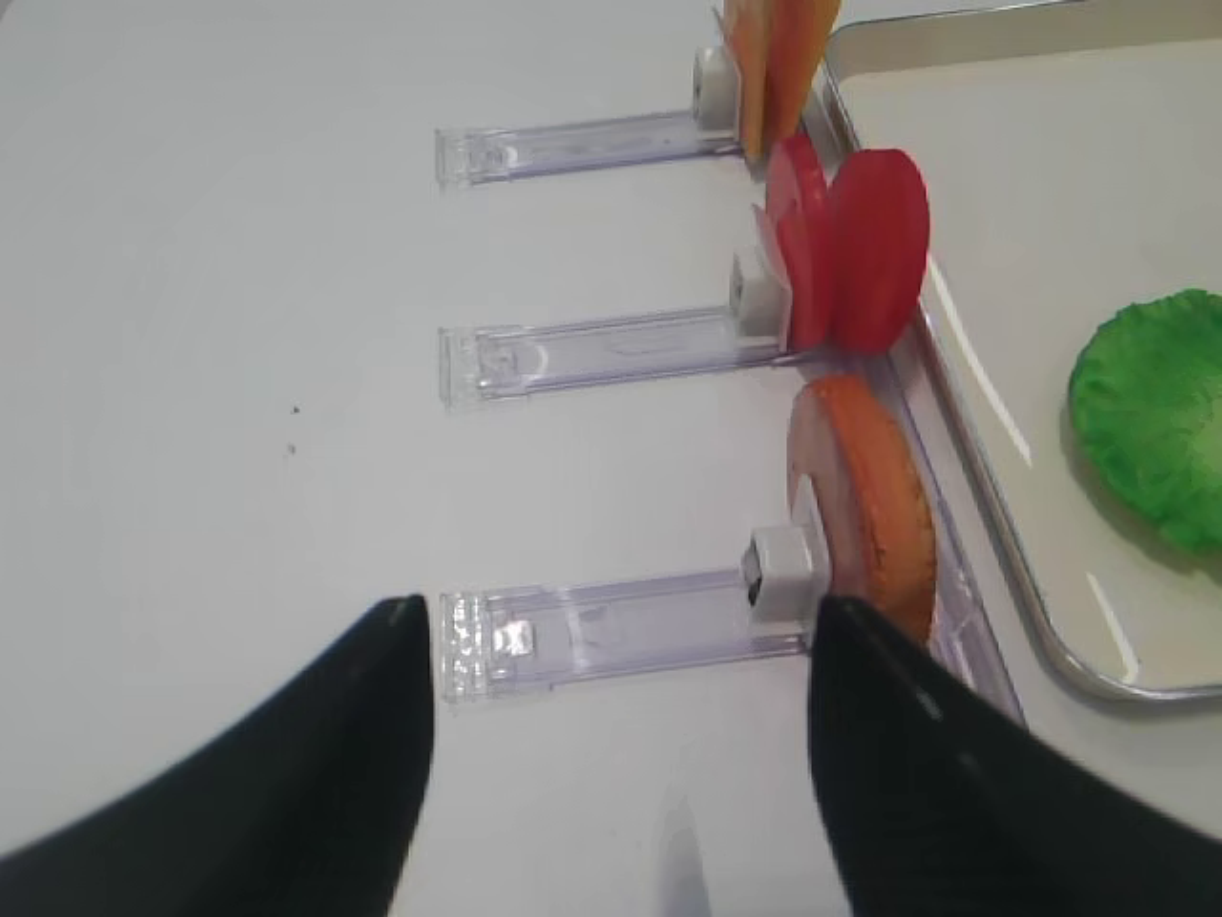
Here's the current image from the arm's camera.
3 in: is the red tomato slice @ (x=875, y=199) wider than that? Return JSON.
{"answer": false}

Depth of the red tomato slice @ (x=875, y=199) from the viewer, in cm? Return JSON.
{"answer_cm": 34.2}

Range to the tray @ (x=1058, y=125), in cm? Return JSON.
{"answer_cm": 46.4}

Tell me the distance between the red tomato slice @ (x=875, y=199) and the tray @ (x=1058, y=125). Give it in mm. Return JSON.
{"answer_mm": 185}

